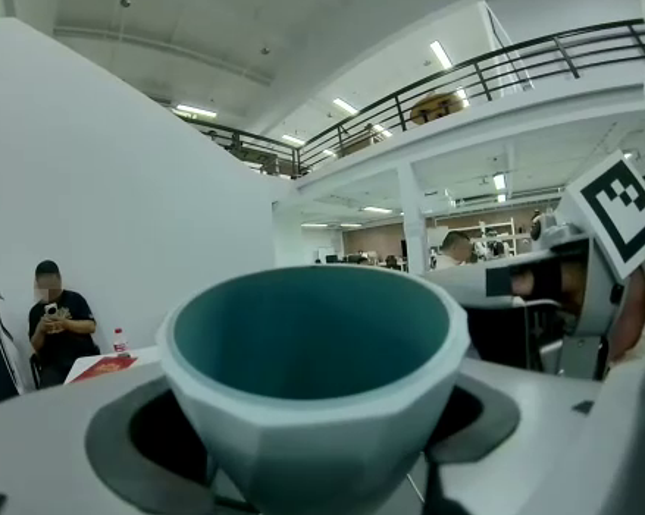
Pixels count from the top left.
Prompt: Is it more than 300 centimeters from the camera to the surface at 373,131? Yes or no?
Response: yes

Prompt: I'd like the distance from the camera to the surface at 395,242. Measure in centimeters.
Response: That's 812.2 centimeters.

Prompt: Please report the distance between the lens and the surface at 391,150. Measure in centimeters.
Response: 314.9 centimeters from the camera.

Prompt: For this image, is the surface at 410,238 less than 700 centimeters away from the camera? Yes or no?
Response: yes

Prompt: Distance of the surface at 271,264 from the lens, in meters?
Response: Estimated at 2.442 meters.

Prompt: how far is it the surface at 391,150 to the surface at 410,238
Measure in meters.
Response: Close to 1.395 meters.

